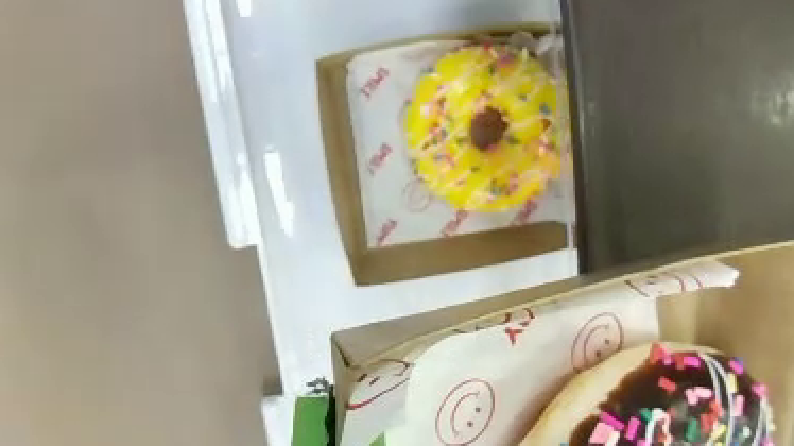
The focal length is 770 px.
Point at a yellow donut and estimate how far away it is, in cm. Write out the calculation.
Location: (482, 136)
Endpoints: (485, 45), (485, 209)
Apparent span = 209 - 45 = 164 px
True span: about 9.0 cm
Depth = focal length * true span / apparent span = 770 * 9.0 / 164 = 42.3 cm
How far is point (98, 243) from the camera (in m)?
0.453
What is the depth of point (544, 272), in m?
0.467
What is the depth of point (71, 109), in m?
0.429
